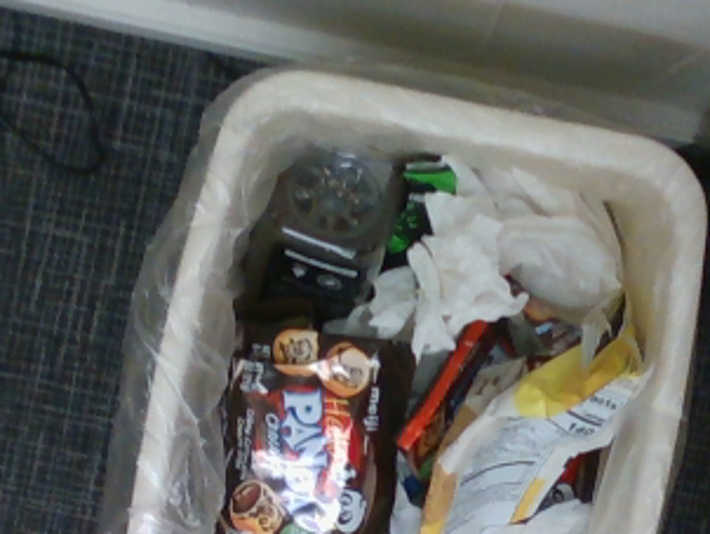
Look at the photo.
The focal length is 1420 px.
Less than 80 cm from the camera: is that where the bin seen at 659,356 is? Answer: Yes
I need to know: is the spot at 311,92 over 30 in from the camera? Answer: No
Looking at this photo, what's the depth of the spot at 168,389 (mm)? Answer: ~626 mm
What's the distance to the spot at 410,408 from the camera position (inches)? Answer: ~27.5 in
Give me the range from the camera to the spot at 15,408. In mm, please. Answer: ~1070 mm
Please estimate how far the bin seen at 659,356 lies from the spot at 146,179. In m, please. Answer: ~0.530 m
